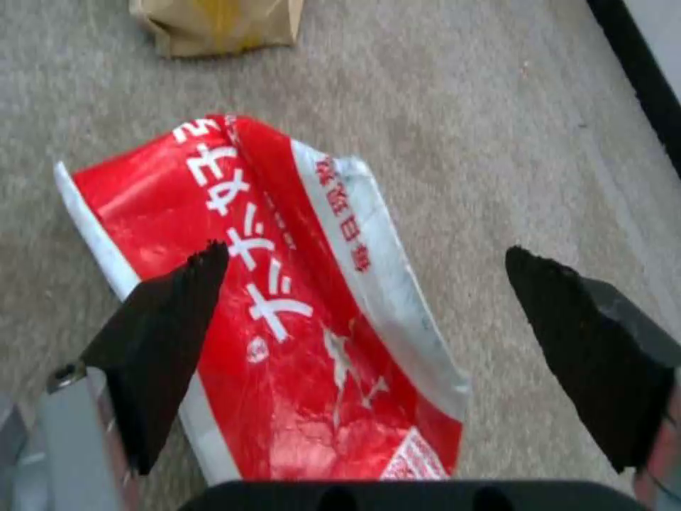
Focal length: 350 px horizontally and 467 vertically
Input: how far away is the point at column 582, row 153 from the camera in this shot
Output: 0.468 m
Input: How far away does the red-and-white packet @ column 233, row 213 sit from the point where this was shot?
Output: 0.157 m
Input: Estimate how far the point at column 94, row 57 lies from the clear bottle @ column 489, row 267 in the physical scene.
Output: I'd need a view that shows the clear bottle, and this one doesn't.
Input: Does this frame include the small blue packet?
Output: no
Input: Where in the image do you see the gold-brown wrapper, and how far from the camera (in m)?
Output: column 213, row 24, 0.182 m
